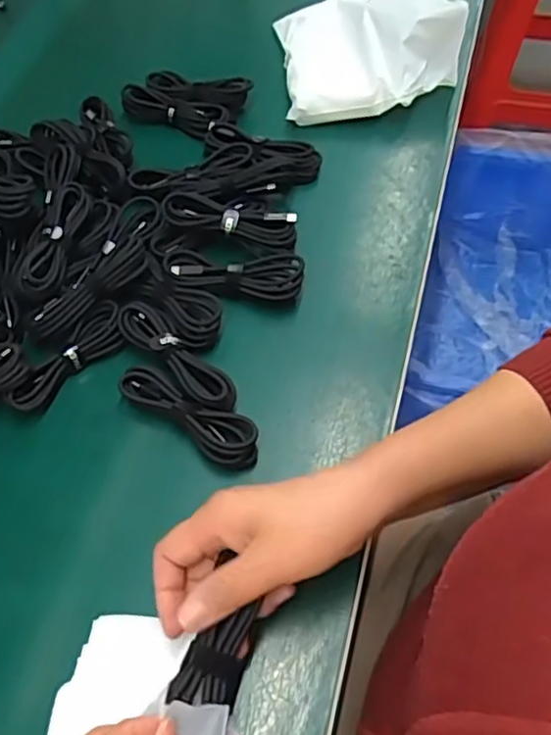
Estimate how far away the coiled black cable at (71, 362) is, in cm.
47.5
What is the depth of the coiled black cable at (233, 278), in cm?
50.3
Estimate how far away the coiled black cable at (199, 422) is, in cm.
43.8
